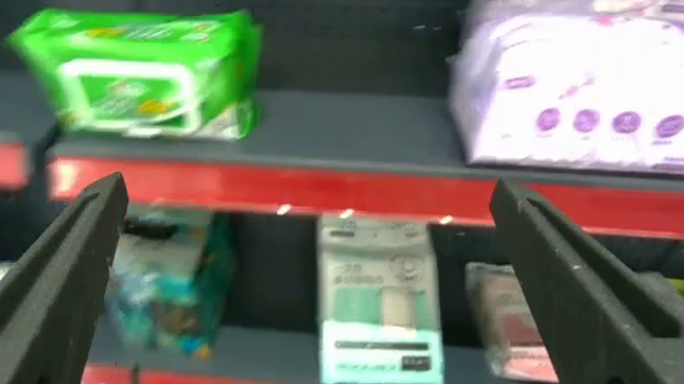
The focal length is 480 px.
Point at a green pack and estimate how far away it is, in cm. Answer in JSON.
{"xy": [136, 70], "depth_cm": 39.5}
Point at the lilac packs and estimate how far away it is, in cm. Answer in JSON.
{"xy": [596, 77], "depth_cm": 36.6}
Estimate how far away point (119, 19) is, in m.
0.429
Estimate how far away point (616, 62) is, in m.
0.361
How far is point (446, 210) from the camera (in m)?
0.416
